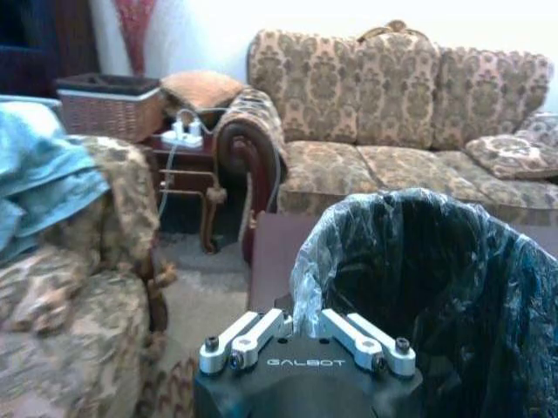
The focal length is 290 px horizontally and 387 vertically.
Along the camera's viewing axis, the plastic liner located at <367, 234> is 24 cm out.
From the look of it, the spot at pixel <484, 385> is 25 cm from the camera.
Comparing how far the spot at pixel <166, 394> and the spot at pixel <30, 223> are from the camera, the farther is the spot at pixel <166, 394>.
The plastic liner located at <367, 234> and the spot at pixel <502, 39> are 261 cm apart.
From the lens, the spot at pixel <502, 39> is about 209 cm away.
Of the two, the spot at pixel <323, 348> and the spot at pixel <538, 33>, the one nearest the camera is the spot at pixel <323, 348>.
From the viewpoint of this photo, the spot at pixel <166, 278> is 105 cm away.
